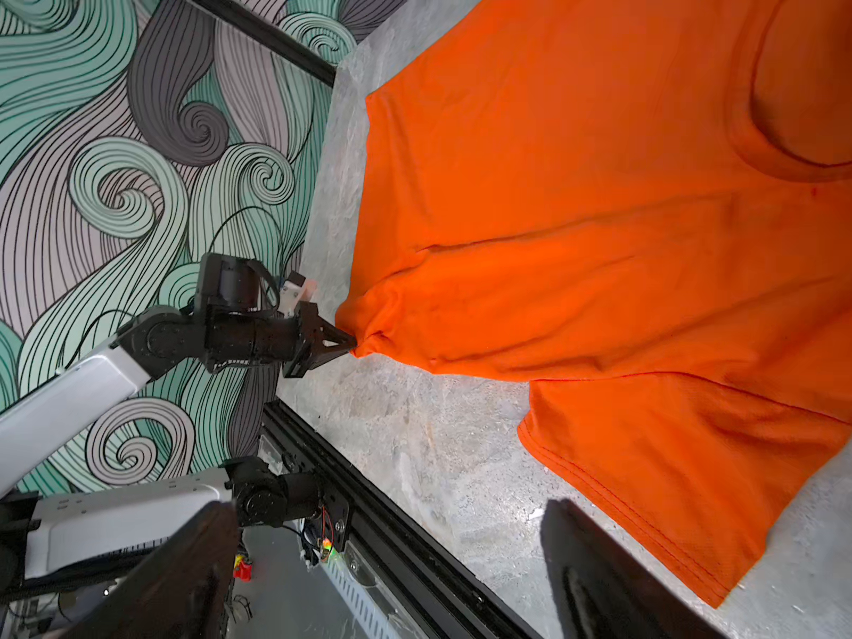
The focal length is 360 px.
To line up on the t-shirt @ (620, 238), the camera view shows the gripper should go up.
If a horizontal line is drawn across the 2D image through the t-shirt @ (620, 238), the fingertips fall below it.
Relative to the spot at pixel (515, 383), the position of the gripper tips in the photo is lower.
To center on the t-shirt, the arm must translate right.
